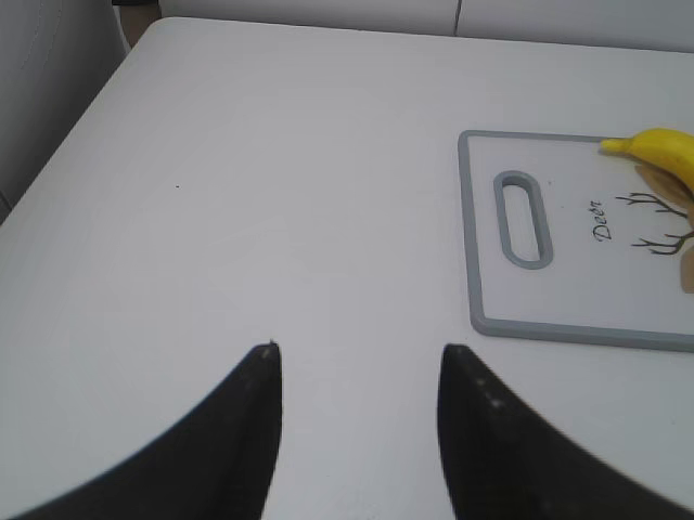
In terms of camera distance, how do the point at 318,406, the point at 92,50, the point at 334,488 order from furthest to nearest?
1. the point at 92,50
2. the point at 318,406
3. the point at 334,488

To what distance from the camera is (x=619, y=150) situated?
0.498 metres

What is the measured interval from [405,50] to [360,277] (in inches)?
13.34

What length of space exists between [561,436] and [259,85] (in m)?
0.563

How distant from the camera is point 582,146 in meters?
0.515

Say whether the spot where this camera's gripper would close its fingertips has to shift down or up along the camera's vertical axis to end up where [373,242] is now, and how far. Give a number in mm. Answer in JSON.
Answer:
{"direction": "up", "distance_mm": 34}

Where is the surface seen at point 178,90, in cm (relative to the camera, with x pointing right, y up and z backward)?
(-18.7, 16.7, -58.3)

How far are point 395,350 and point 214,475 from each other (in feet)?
1.041

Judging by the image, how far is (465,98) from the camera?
57.3cm

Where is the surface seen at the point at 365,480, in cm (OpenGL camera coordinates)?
(1.0, -14.3, -32.3)

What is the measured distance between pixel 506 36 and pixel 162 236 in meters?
0.501

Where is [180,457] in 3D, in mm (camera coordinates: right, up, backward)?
(-23, -29, -74)

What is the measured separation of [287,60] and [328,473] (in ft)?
1.529

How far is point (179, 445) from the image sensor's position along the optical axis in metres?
0.077

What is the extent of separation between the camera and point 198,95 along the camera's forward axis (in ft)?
1.893

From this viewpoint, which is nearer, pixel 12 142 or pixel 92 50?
pixel 12 142

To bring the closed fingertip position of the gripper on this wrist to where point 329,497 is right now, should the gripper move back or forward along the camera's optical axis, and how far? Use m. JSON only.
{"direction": "forward", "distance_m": 0.197}

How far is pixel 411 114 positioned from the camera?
555mm

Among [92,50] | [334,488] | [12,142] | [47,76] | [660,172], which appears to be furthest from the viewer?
[92,50]

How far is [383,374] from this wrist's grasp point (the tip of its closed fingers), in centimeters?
25.5

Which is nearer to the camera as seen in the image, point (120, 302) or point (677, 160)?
point (120, 302)

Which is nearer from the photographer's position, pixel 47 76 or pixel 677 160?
pixel 677 160

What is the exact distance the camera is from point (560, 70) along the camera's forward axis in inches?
23.80

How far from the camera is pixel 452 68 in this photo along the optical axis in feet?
2.001

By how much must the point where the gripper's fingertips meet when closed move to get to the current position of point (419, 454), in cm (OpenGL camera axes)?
(4.1, -9.9, -21.3)

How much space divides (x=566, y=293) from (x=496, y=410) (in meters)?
0.346

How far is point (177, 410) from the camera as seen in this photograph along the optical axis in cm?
35.2
